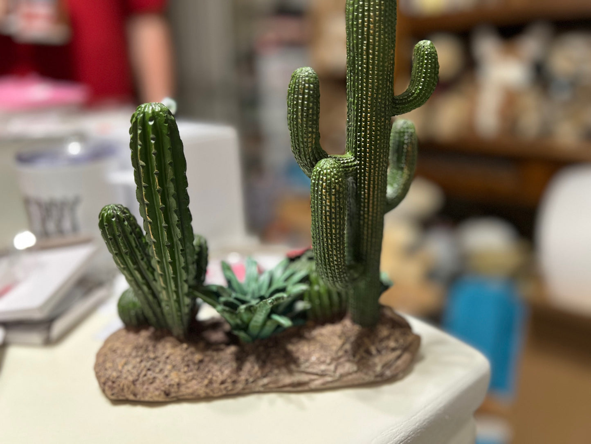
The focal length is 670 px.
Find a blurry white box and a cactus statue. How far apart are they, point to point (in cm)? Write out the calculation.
Blurry white box: at (214, 182), depth ≈ 62.7 cm
Cactus statue: at (162, 227), depth ≈ 43.7 cm
Gap in the image plane ≈ 4.2 cm
Depth gap = 62.7 - 43.7 = 19.0 cm
Straight-line distance = √(gap in the image plane² + depth gap²) = √(4.2² + 19.0²) = 19.5 cm
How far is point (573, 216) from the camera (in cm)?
69.3
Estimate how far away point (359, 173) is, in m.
0.45
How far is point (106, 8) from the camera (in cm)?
91.6
